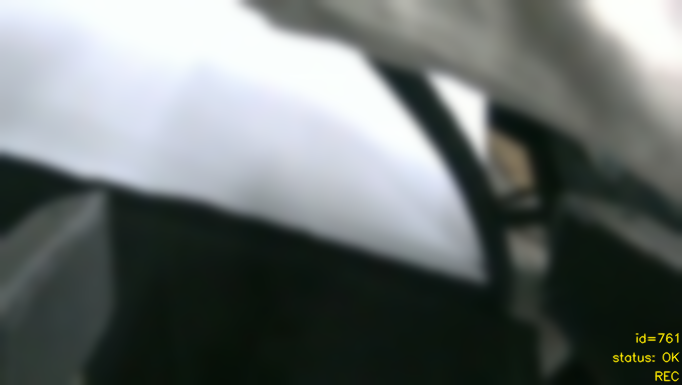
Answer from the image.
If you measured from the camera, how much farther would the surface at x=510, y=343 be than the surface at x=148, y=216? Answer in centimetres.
4.3 centimeters
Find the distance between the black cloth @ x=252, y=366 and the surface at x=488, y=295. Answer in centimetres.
9.7 centimeters
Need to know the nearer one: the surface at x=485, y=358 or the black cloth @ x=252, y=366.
the black cloth @ x=252, y=366
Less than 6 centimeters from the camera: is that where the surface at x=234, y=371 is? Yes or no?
no
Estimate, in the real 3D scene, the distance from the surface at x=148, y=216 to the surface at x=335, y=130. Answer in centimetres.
9.2 centimeters
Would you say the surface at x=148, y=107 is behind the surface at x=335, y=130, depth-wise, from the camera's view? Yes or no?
no
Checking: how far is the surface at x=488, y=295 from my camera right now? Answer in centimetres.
20.5 centimeters
